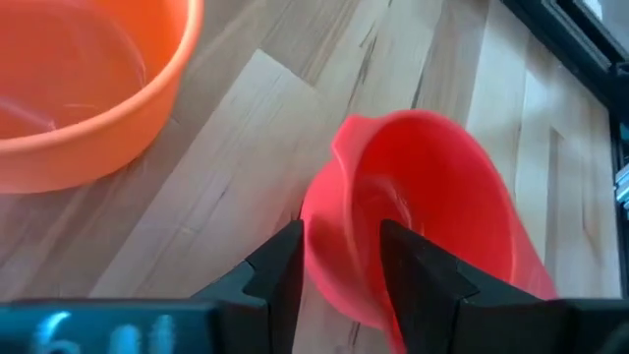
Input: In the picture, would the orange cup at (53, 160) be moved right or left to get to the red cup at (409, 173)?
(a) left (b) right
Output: b
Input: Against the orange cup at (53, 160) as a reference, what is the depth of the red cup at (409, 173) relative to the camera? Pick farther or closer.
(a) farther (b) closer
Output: a
